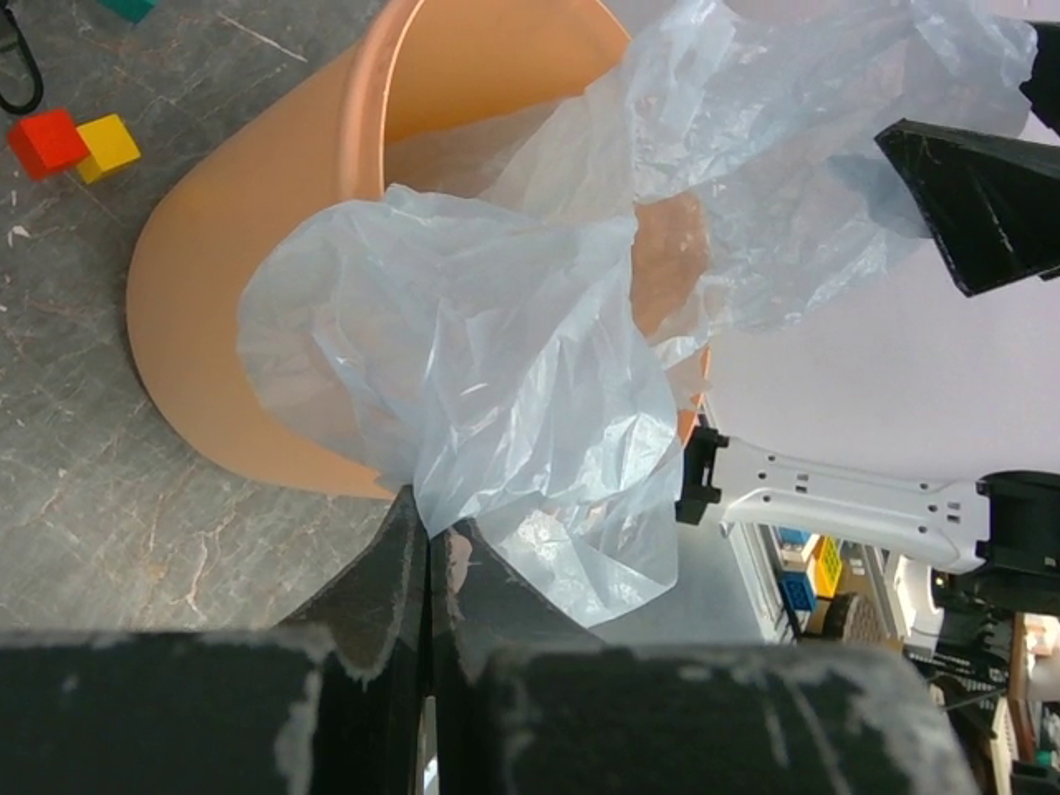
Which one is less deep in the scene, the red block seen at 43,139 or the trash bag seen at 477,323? the trash bag
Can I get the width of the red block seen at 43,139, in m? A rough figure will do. 0.03m
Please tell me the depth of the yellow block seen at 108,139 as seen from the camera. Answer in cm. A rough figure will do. 38cm
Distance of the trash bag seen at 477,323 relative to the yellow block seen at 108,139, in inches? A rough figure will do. 13in
